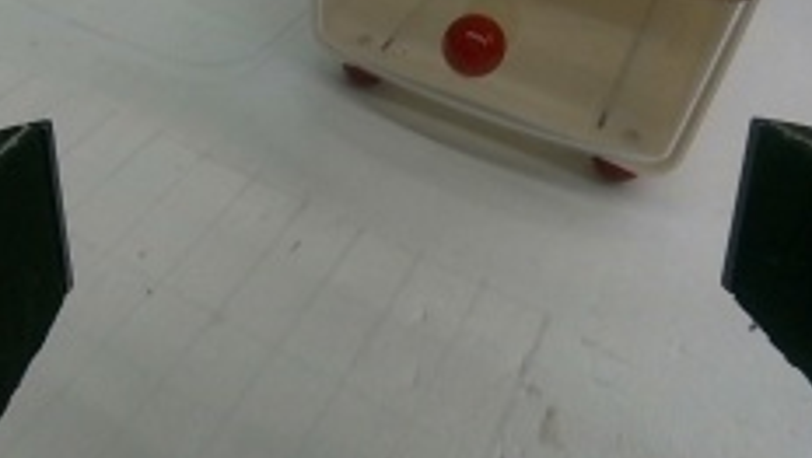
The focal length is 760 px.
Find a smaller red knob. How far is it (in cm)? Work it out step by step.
Location: (470, 36)
Endpoints: (442, 45), (505, 45)
Apparent size = 505 - 442 = 63 px
True size ≈ 1.7 cm
Distance from the camera = focal length * true size / apparent size = 760 * 1.7 / 63 = 20.5 cm
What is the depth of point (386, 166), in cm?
24.7
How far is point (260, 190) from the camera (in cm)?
23.8
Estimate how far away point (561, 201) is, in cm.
23.8
